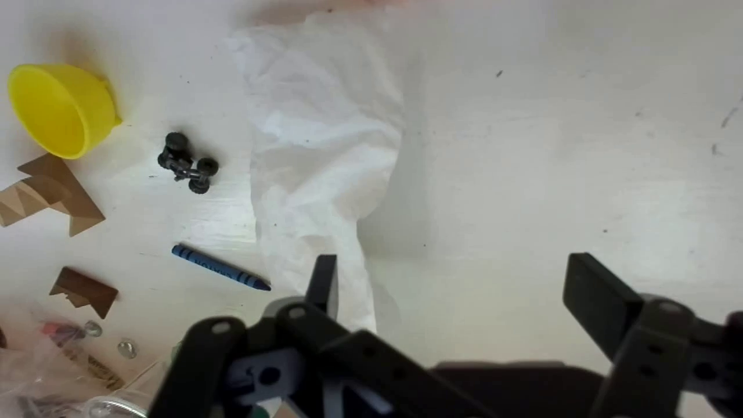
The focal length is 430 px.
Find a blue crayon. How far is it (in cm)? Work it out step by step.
Position in the image: (220, 267)
Endpoints: (173, 248), (270, 288)
Apparent size = sqrt((270 - 173)^2 + (288 - 248)^2) = 105 px
Real size: about 8.6 cm
Distance from the camera = focal length * real size / apparent size = 430 * 8.6 / 105 = 35.2 cm
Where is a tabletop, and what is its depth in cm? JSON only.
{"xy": [522, 175], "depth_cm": 22.6}
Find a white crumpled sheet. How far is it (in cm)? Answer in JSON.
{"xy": [325, 139], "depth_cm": 22.0}
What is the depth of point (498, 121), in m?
0.22
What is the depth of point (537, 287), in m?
0.26
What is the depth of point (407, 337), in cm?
32.0
